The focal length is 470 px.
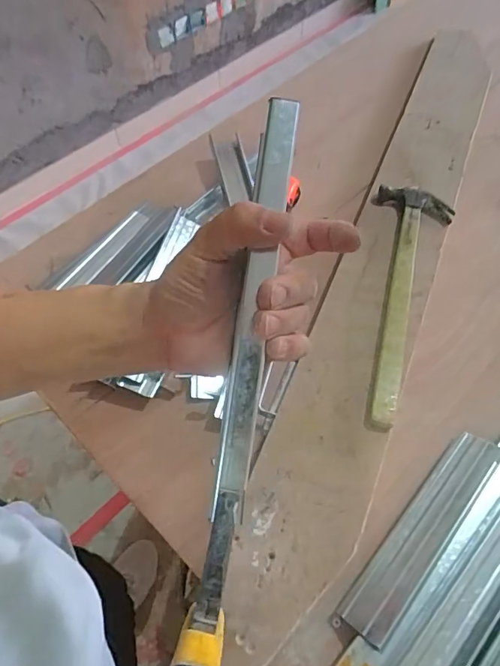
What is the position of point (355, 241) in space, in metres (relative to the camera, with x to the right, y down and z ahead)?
(0.062, -0.053, 0.275)

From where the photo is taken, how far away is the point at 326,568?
17.86 inches

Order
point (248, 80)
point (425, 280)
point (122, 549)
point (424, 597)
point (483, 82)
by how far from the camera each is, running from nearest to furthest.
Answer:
point (424, 597)
point (425, 280)
point (483, 82)
point (122, 549)
point (248, 80)

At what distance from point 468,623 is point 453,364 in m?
0.283

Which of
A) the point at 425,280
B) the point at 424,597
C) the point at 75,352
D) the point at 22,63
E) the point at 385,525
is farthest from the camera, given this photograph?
the point at 22,63

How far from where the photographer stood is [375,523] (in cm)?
49.7

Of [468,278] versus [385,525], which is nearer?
[385,525]

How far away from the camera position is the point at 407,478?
0.519m

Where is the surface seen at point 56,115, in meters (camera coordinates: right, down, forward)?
(-0.684, -0.772, 1.663)

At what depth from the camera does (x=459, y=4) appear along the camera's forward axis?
1054 millimetres

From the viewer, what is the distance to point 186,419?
567mm

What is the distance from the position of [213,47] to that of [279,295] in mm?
2237

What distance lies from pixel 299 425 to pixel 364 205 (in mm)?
371

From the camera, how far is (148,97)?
6.298 ft

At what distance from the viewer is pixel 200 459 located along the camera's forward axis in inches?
21.38

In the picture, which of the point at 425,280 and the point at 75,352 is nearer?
the point at 75,352

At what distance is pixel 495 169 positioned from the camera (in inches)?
30.95

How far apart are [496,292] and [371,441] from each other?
12.07 inches

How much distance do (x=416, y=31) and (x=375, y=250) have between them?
65.6 cm

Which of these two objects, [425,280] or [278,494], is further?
[425,280]

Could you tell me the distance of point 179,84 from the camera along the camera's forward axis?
2.063 meters

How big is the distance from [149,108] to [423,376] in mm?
1815

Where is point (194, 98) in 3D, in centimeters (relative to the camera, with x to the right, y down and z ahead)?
(-25.2, -107.0, 214.4)
